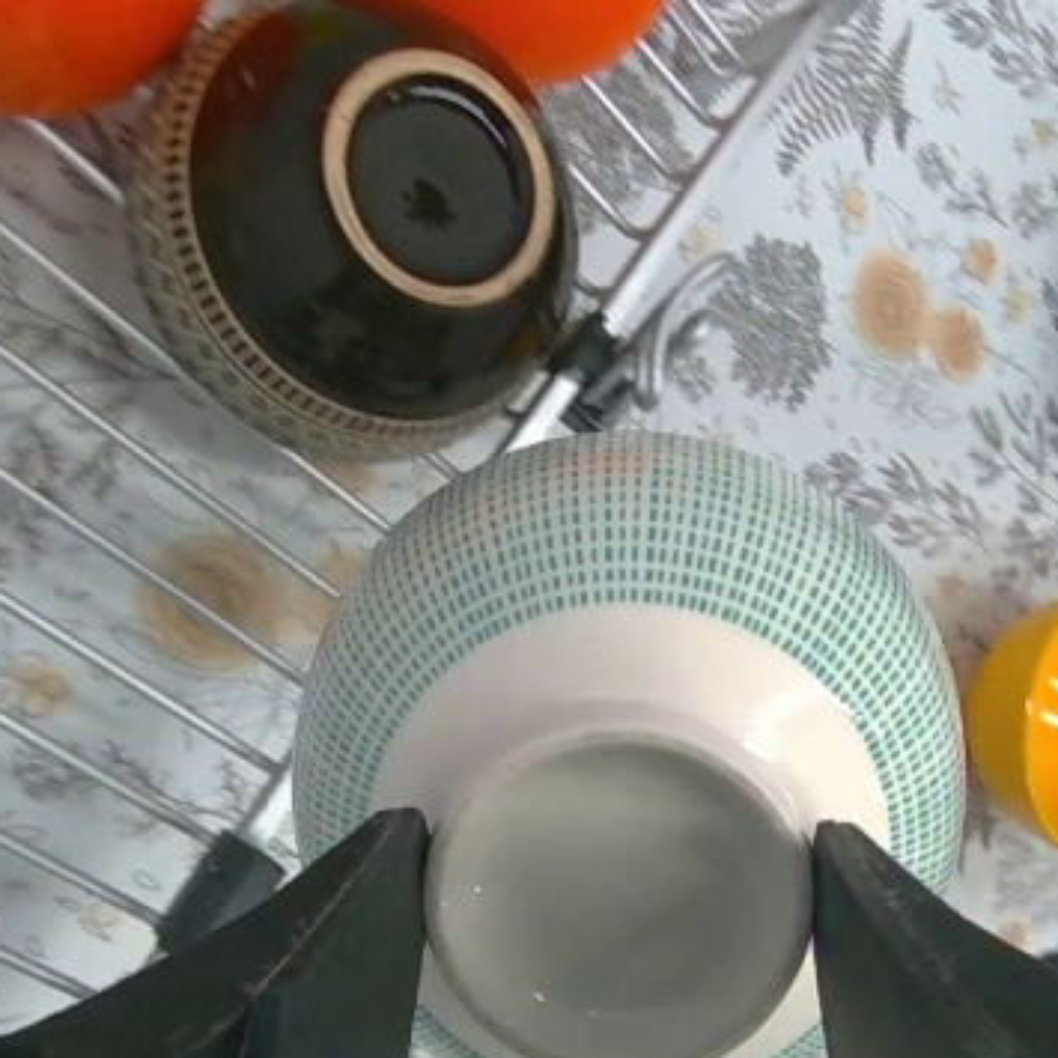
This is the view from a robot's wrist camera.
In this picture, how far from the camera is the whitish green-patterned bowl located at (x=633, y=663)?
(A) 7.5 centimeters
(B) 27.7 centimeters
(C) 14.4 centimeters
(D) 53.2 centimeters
C
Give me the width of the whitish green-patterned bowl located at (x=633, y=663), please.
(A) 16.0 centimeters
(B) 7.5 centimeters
B
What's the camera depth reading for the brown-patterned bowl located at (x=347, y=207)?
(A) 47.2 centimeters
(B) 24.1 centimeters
B
